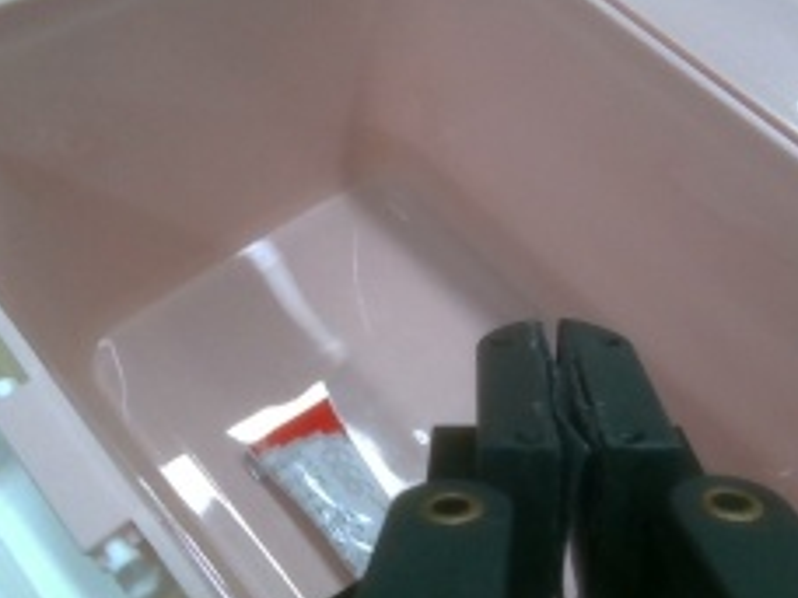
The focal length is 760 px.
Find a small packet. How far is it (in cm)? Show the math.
Pixel: (306, 459)
Edges: (302, 511), (367, 464)
Size in the image = √((367 - 302)² + (511 - 464)²) = 80 px
Physical size ≈ 2.6 cm
Depth = focal length × physical size / size in the image = 760 × 2.6 / 80 = 24.7 cm
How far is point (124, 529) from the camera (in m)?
0.12
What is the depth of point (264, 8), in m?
0.22
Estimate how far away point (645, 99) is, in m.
0.20
